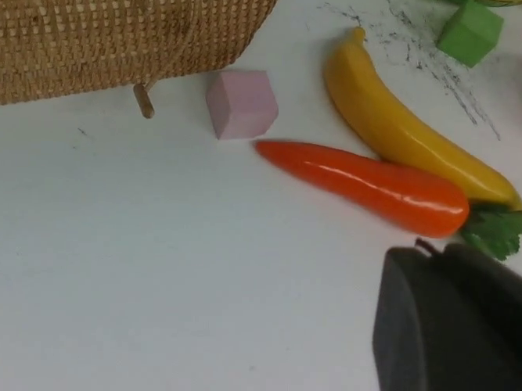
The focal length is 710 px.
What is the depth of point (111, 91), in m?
0.50
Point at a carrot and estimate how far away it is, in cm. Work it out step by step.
Location: (405, 194)
Edge pixels: (272, 140), (465, 221)
Size in the image = √((465 - 272)² + (221 - 140)²) = 209 px
Real size ≈ 13.5 cm
Distance = focal length × real size / size in the image = 710 × 13.5 / 209 = 45.9 cm
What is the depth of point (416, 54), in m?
0.60
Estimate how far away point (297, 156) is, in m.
0.48
